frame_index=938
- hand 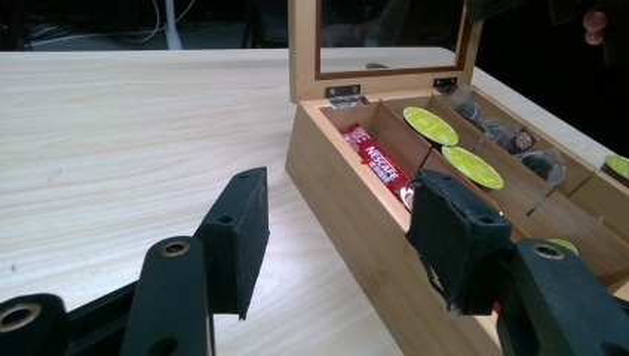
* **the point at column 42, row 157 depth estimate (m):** 0.259
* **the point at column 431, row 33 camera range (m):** 0.331
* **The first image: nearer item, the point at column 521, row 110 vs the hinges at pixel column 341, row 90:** hinges at pixel column 341, row 90
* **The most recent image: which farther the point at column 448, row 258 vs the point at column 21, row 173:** point at column 21, row 173
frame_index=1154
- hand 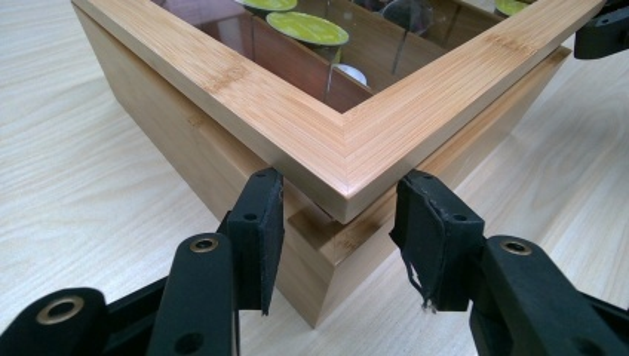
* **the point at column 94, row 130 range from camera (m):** 0.230
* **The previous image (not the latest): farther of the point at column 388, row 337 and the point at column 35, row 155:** point at column 35, row 155
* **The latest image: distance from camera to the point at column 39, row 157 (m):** 0.209
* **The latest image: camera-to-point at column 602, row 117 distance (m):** 0.291
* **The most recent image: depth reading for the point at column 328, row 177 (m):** 0.079
